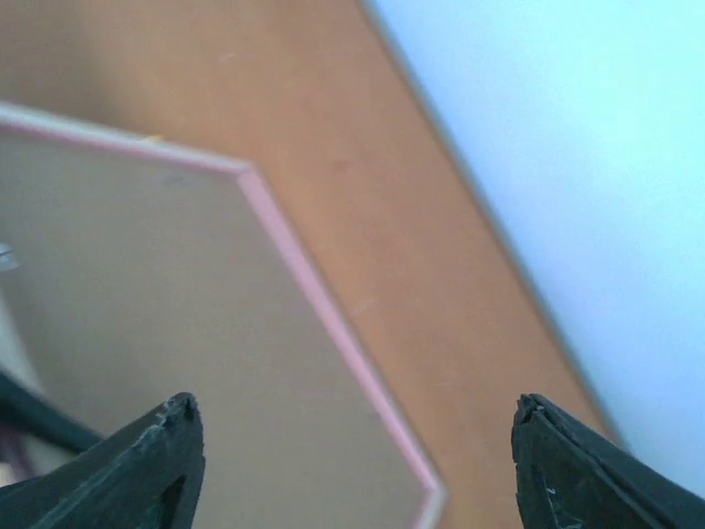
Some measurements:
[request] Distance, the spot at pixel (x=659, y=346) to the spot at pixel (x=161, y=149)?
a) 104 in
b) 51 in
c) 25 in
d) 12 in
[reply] c
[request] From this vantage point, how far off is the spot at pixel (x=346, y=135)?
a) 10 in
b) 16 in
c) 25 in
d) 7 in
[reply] c
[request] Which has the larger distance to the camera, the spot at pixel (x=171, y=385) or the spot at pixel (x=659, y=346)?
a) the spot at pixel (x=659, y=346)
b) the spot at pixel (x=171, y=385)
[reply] a
